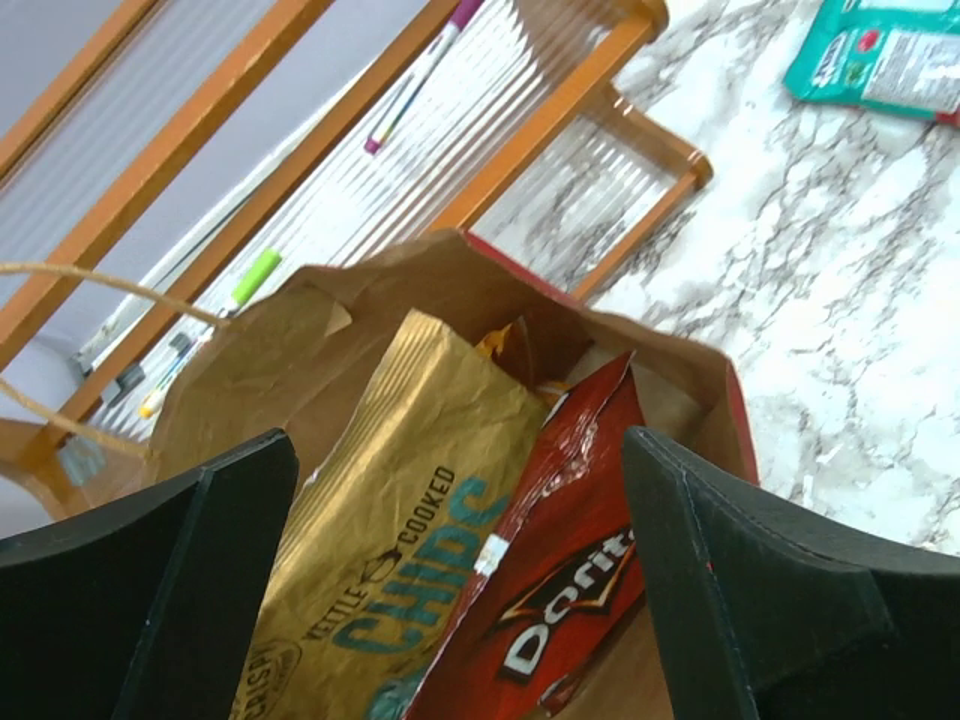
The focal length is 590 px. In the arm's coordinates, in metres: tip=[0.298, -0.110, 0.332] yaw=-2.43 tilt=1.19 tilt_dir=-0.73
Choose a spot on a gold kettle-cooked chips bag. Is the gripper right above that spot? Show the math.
Gold kettle-cooked chips bag: at (384, 536)
Spot straight below the gripper: (537, 478)
Error right in the picture ≈ -0.070 m
Error up in the picture ≈ -0.021 m
Picture right, in the arm's axes = (cos(yaw), sin(yaw)) = (cos(-2.43), sin(-2.43)) = (-0.757, -0.653)
Picture up, in the arm's axes = (-sin(yaw), cos(yaw)) = (0.653, -0.757)
Move = error right × picture right + error up × picture up = -0.070 × (-0.757, -0.653) + (-0.021) × (0.653, -0.757) = (0.039, 0.062) m
Goal = tip + move = (0.298, -0.110) + (0.039, 0.062) = (0.337, -0.048) m
Distance to move = √(0.039² + 0.062²) = 0.073 m
Lined up (within 0.02 m)? 0.073 ≥ 0.02, so no
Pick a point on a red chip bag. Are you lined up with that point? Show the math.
Red chip bag: at (555, 581)
Spot straight below the gripper: (537, 478)
Error right in the picture ≈ -0.004 m
Error up in the picture ≈ -0.041 m
Picture right, in the arm's axes = (cos(yaw), sin(yaw)) = (cos(-2.43), sin(-2.43)) = (-0.757, -0.653)
Picture up, in the arm's axes = (-sin(yaw), cos(yaw)) = (0.653, -0.757)
Move = error right × picture right + error up × picture up = -0.004 × (-0.757, -0.653) + (-0.041) × (0.653, -0.757) = (-0.024, 0.034) m
Goal = tip + move = (0.298, -0.110) + (-0.024, 0.034) = (0.274, -0.076) m
Distance to move = √((-0.024)² + 0.034²) = 0.042 m
Lined up (within 0.02 m)? 0.042 ≥ 0.02, so no
